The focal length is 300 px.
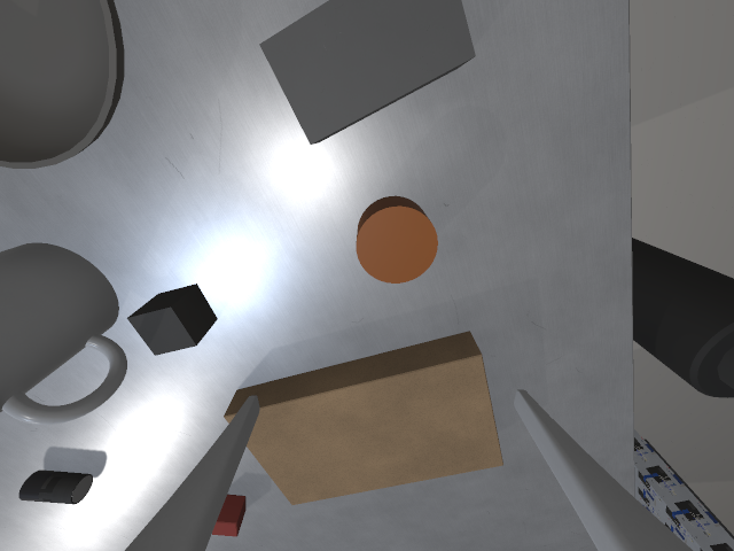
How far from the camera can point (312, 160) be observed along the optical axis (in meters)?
0.183

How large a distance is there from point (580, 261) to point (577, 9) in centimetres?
14.7

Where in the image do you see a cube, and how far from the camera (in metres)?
[231, 515], 0.321 metres

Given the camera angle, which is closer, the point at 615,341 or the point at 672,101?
the point at 615,341

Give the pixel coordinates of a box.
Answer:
(375, 421)

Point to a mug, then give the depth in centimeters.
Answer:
(53, 327), 17.9 centimeters

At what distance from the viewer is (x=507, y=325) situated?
237mm

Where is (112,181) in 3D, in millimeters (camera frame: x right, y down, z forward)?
(-161, -59, 189)

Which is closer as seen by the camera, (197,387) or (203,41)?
(203,41)

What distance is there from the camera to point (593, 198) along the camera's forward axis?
193mm

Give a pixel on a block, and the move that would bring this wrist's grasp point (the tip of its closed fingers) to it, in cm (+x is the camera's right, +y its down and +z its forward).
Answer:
[365, 57], offset (-0.8, -14.5, 2.5)

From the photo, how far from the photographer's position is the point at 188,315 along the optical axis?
204 millimetres

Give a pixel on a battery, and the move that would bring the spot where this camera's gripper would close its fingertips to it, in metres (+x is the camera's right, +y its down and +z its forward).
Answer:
(56, 487), offset (-0.321, 0.168, 0.190)

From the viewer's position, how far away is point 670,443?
1.427 m

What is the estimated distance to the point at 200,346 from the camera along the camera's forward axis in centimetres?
24.6

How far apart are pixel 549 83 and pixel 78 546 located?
706mm

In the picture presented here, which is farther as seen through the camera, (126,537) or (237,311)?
(126,537)

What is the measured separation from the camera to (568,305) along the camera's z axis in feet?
0.751

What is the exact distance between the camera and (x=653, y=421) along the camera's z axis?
1360mm

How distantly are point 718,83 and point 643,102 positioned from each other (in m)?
0.184

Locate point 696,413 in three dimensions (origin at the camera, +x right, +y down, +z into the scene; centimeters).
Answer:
(148.4, 62.2, 133.7)

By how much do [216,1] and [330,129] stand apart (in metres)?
0.088

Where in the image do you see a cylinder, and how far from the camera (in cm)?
[396,240], 17.5 cm
